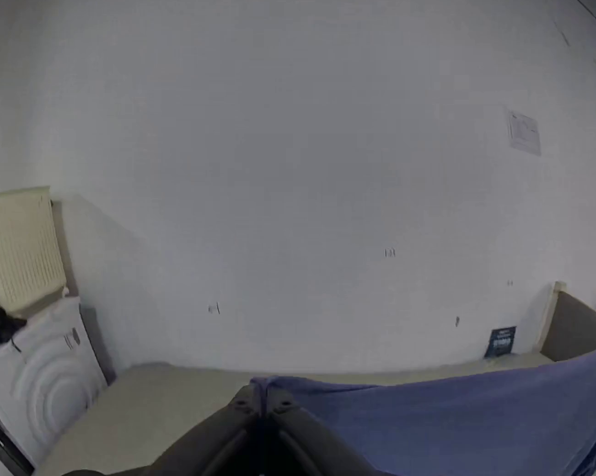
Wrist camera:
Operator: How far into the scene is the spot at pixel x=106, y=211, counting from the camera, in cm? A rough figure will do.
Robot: The depth is 85 cm.
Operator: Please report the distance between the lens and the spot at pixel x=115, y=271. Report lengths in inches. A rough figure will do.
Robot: Approximately 35 in.
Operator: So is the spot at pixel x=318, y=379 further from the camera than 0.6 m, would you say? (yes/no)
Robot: Yes.
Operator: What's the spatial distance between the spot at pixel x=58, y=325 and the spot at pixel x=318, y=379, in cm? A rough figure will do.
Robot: Best guess: 105 cm.
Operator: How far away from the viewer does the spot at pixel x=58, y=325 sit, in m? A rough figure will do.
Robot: Depth: 0.65 m.
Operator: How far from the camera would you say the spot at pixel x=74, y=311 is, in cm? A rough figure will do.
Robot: Maybe 76 cm.
